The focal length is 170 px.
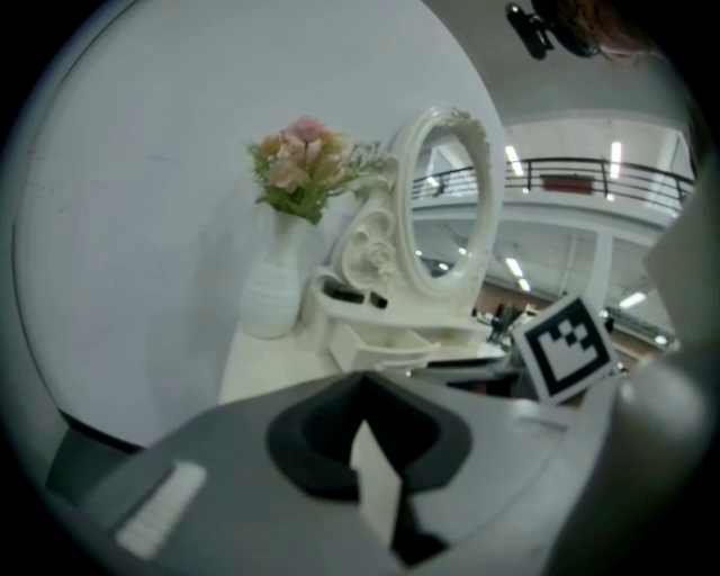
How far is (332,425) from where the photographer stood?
0.066 meters

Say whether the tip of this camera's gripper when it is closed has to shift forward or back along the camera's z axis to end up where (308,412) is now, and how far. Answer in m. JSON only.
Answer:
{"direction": "back", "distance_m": 0.056}

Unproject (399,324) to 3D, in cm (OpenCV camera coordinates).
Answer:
(6.6, 6.3, 28.4)

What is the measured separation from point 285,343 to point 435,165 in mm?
4976

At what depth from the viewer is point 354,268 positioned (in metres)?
0.362

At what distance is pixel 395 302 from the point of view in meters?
0.447

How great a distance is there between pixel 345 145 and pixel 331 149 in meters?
0.023

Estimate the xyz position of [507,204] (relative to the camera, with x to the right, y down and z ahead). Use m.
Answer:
(2.569, -1.477, 2.243)

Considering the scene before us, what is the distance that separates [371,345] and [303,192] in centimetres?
25.7

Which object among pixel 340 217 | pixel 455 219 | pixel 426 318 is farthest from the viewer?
pixel 455 219

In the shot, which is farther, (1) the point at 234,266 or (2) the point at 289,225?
(1) the point at 234,266

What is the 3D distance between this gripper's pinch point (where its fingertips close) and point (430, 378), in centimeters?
8.9

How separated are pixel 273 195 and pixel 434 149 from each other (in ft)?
17.053

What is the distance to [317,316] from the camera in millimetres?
262

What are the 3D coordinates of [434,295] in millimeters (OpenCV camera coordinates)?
(234, 23, 515)

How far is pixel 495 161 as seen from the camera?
1.936 feet

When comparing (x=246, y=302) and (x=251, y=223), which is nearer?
(x=246, y=302)

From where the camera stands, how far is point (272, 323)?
0.246 meters

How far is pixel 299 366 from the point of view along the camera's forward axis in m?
0.220

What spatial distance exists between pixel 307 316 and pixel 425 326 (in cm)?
23.9

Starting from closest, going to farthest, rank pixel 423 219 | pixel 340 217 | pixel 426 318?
pixel 340 217 → pixel 426 318 → pixel 423 219

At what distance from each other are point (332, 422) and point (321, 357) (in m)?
0.200

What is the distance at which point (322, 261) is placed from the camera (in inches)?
14.26

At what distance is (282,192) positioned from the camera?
186mm

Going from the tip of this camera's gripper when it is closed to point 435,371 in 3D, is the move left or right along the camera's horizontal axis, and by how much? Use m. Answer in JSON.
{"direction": "right", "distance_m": 0.070}

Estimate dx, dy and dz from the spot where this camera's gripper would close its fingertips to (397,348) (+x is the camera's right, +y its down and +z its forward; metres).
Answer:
(0.063, 0.064, 0.207)

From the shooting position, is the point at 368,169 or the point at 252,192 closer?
the point at 368,169
